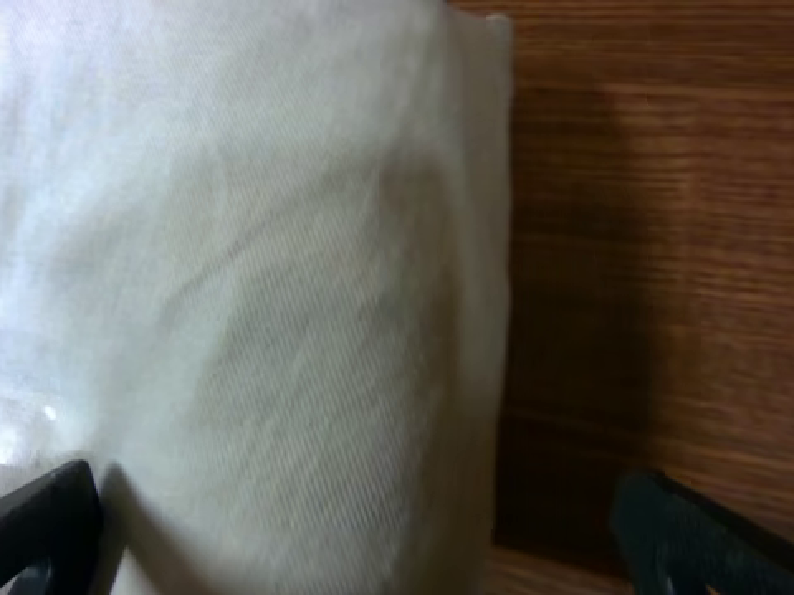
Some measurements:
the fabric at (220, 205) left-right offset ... 0.026 metres to the left
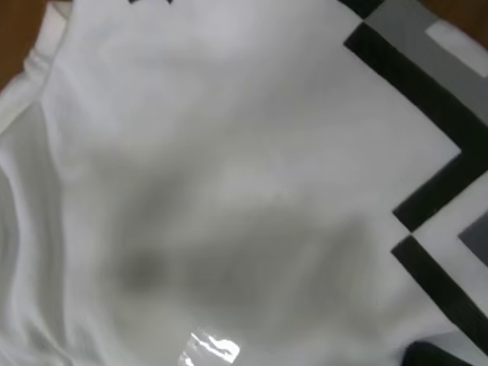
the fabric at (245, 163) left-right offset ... 0.011 metres to the right
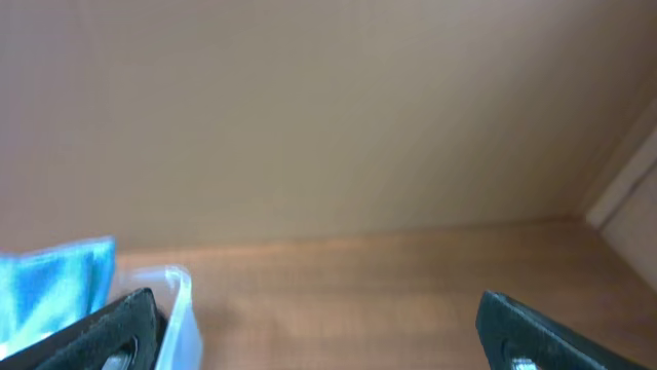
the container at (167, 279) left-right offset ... 0.193 metres to the left
